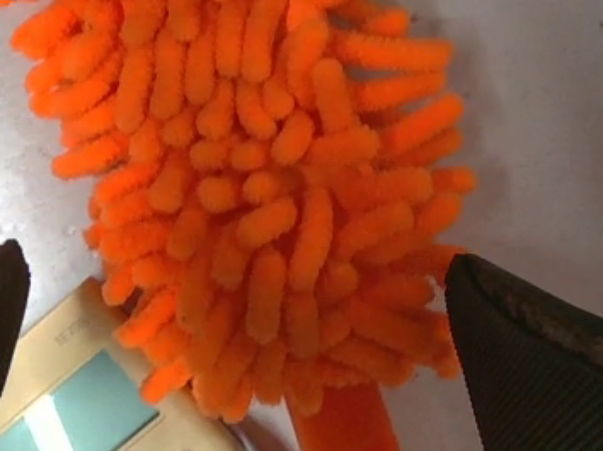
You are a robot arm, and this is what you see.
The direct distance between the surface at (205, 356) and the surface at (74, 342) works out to 2 in.
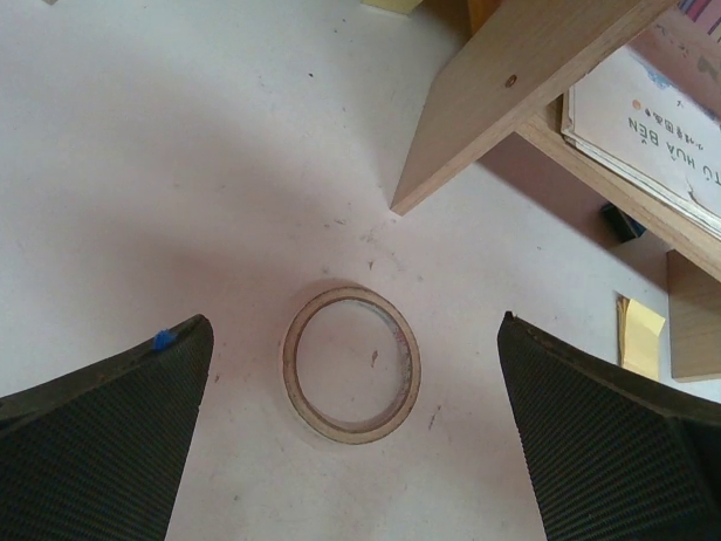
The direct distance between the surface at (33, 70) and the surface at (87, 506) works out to 10 in.
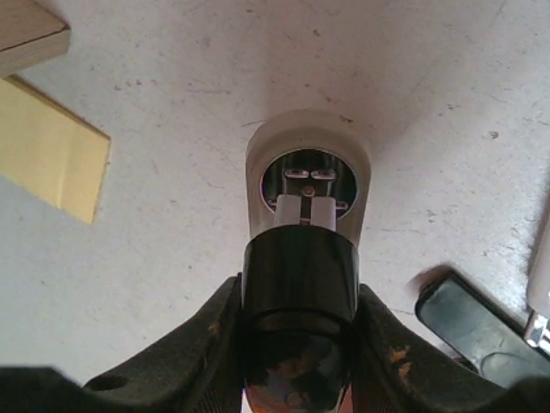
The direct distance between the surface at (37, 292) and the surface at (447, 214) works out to 10 in.
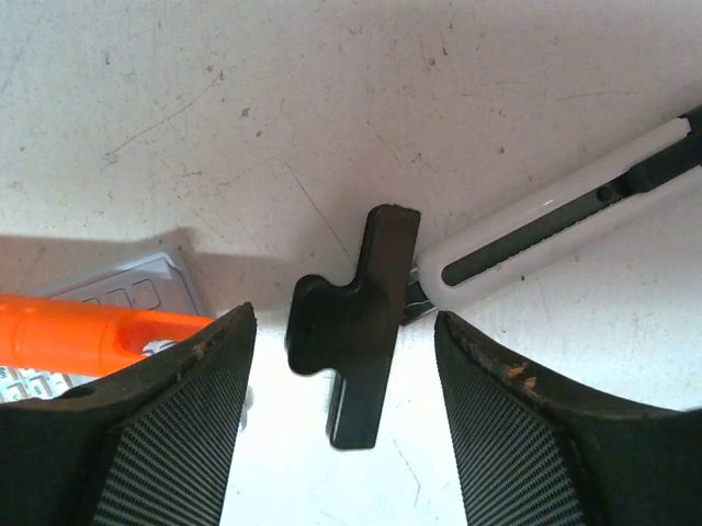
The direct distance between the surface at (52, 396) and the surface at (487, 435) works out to 6 in.
